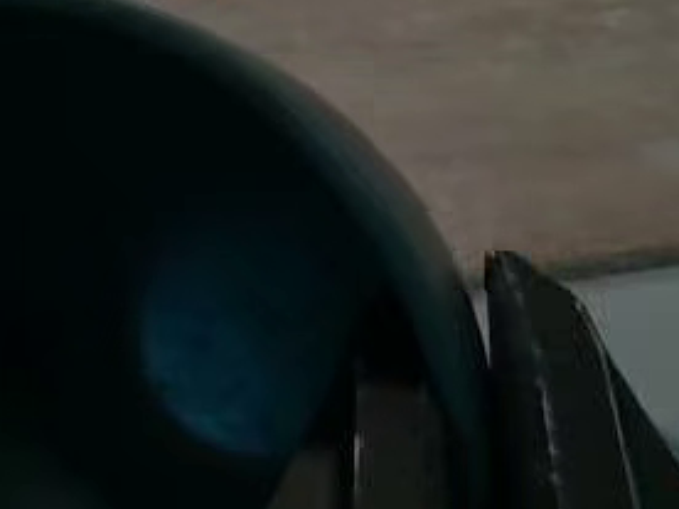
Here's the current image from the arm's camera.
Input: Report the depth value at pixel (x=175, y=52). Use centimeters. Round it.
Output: Approximately 9 cm
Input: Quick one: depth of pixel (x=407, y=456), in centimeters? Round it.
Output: Approximately 8 cm
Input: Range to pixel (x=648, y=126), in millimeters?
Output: Approximately 297 mm
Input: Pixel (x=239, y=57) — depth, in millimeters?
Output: Approximately 90 mm
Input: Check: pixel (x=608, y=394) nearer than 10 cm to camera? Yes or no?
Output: Yes
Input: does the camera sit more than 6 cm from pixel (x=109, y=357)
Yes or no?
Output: Yes
